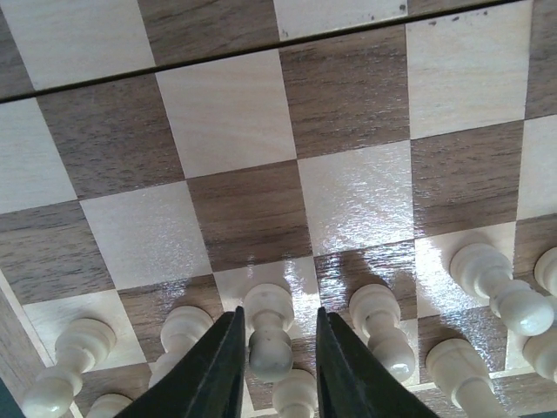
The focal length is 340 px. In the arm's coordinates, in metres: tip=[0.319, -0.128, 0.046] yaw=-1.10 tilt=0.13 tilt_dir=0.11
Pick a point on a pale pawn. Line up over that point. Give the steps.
Pale pawn: at (267, 304)
Where the gripper would land: (281, 329)
Gap right in the picture ≈ -0.004 m
Gap up in the picture ≈ 0.004 m
Picture right, in the arm's axes = (cos(yaw), sin(yaw)) = (cos(-1.10), sin(-1.10)) = (0.454, -0.891)
Picture up, in the arm's axes = (-sin(yaw), cos(yaw)) = (0.891, 0.454)
Move = gap right * picture right + gap up * picture up = -0.004 * (0.454, -0.891) + 0.004 * (0.891, 0.454) = (0.002, 0.005) m
Target = tip + move = (0.319, -0.128) + (0.002, 0.005) = (0.321, -0.123) m
Length of the move = sqrt(0.002^2 + 0.005^2) = 0.005 m
Lined up already (within 0.02 m)? 0.005 < 0.02, so yes
